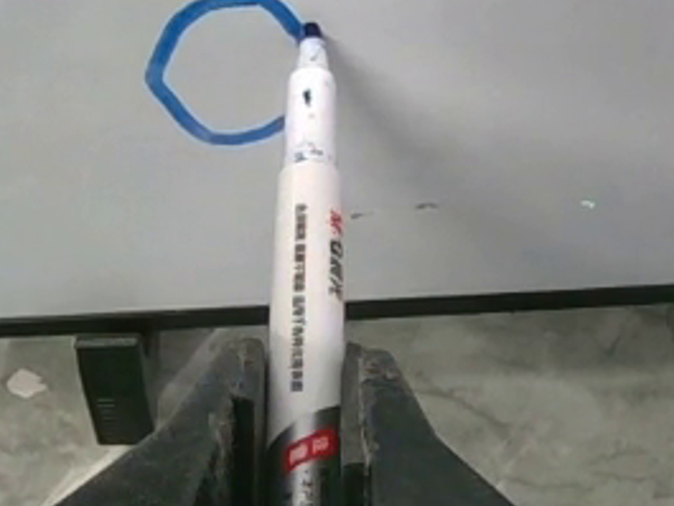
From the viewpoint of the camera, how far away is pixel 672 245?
0.23 m

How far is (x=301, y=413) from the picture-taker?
0.14 m

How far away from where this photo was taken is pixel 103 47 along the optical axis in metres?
0.19

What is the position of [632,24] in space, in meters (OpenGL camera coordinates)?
(0.052, 0.040, -0.191)

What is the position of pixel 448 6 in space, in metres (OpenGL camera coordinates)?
(0.019, 0.042, -0.186)

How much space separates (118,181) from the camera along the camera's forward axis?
0.21 metres

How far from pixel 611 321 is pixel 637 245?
0.04 metres

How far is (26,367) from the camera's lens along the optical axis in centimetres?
25.8

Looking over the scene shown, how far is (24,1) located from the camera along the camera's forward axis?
0.593 feet

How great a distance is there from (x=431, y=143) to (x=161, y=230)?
0.06 meters

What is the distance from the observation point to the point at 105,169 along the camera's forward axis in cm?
20.8

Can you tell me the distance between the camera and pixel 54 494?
0.837 feet

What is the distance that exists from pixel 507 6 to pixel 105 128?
75mm

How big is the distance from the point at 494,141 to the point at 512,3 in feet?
0.10

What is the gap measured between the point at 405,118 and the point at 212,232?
0.05 m

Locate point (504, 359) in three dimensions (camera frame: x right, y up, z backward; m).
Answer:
(0.041, -0.026, -0.267)

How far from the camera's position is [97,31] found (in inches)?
7.30
